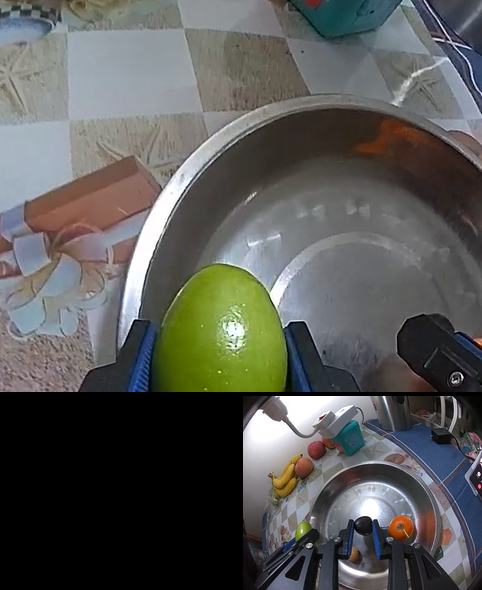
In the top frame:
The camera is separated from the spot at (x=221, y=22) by 0.247 m.
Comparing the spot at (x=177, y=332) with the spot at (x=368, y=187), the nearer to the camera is the spot at (x=177, y=332).
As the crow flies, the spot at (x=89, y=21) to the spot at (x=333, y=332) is 0.210 m.
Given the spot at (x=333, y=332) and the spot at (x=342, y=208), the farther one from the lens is the spot at (x=342, y=208).
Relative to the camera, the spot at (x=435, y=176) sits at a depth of 0.222 m.
